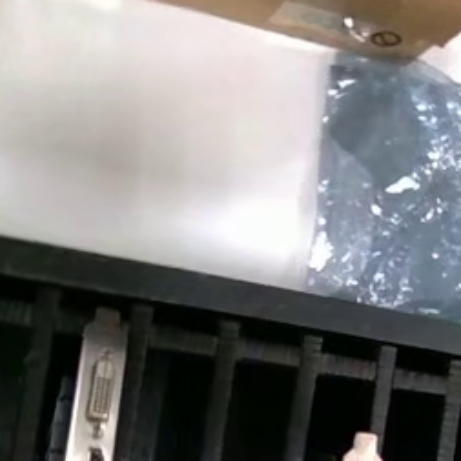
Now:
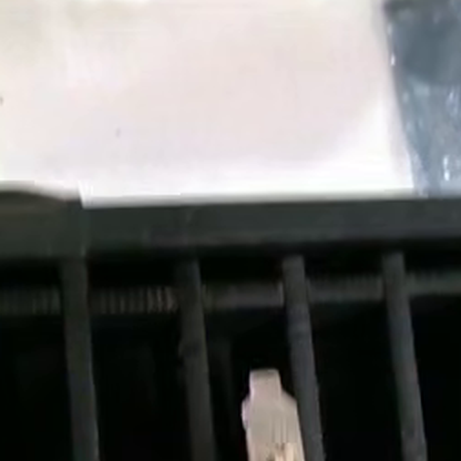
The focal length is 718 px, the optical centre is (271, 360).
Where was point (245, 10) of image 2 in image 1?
[199, 40]
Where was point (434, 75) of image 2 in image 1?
[354, 147]
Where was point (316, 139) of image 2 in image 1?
[232, 176]
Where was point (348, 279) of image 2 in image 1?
[188, 333]
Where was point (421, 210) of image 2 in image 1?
[261, 294]
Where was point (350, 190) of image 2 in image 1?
[251, 230]
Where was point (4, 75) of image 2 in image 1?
out of view
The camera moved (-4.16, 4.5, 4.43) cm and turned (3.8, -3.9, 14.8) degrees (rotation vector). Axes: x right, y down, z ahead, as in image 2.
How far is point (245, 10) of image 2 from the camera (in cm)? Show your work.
Same point in image 1: (199, 40)
Lens distortion: small
Corrected for the turn = (199, 40) rotated by (-3.8, 3.9, -14.8) degrees = (178, 119)
Shift in y = 119 - 10 = 109 px
Pixels from centre = 119 - 360 = -241 px
Depth = (focal length * move down - pixels from centre * move ahead) / shift = (718 * 4.5 - (-241) * 4.43) / 109 = (3231 - (-1067.63)) / 109 = 4298.63 / 109 = 39.4 cm
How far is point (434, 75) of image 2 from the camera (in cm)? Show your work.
Same point in image 1: (354, 147)
Lens distortion: small
Corrected for the turn = (354, 147) rotated by (-3.8, 3.9, -14.8) degrees = (351, 176)
Shift in y = 176 - 75 = 101 px
Pixels from centre = 176 - 360 = -184 px
Depth = (focal length * move down - pixels from centre * move ahead) / shift = (718 * 4.5 - (-184) * 4.43) / 101 = (3231 - (-815.12)) / 101 = 4046.12 / 101 = 40.1 cm
